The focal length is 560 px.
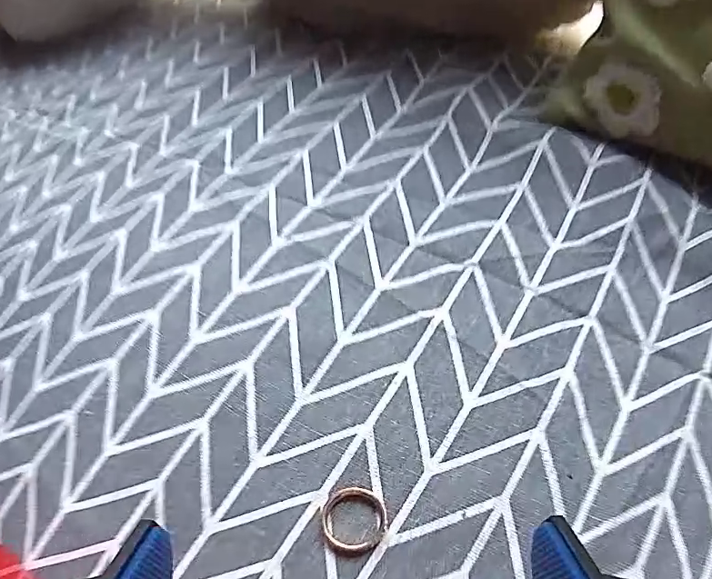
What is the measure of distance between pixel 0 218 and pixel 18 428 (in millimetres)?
162

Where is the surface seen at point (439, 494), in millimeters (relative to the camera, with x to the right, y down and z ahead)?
(29, 70, 181)

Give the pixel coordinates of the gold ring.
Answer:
[354, 518]

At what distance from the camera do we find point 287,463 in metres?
0.193

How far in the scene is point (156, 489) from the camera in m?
0.190

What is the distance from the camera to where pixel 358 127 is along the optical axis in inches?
11.99

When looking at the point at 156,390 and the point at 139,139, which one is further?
the point at 139,139

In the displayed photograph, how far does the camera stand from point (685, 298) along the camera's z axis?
8.57 inches

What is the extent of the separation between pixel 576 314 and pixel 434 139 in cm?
12.6

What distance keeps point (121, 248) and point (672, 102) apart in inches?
11.41

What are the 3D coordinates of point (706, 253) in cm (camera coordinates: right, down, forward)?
(16.1, -2.2, 22.2)

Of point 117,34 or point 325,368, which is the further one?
point 117,34

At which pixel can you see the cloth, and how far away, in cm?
[444,280], 23.5 cm

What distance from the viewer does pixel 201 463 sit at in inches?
7.71

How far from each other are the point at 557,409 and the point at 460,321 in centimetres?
5.3

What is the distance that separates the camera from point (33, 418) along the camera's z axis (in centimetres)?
21.4

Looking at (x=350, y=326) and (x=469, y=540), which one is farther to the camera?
(x=350, y=326)

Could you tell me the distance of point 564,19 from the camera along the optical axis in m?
0.332

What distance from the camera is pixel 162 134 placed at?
0.326 metres
